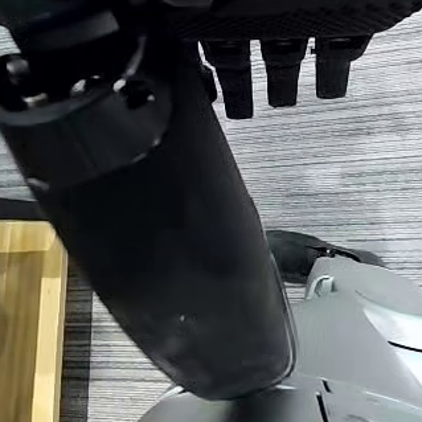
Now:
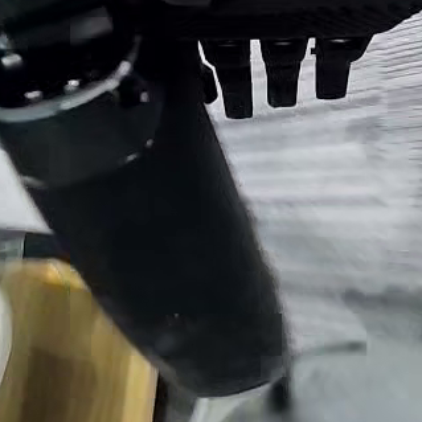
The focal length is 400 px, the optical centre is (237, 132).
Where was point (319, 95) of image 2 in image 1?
on the gripper
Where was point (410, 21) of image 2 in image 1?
hidden
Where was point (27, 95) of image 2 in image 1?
on the gripper
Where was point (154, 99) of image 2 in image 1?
on the gripper
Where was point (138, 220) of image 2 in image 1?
on the gripper
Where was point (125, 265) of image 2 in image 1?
on the gripper
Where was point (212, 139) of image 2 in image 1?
on the gripper
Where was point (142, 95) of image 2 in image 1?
on the gripper
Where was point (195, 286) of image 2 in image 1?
on the gripper
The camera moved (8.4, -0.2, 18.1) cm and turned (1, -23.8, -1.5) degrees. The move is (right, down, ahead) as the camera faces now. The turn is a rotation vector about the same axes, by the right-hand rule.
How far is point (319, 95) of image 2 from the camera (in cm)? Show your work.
Same point in image 1: it moves with the camera, so can't triangulate
Estimated depth ~ 14.0 cm
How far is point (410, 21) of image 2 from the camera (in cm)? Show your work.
Same point in image 1: hidden, so can't triangulate
Estimated depth ~ 48.0 cm
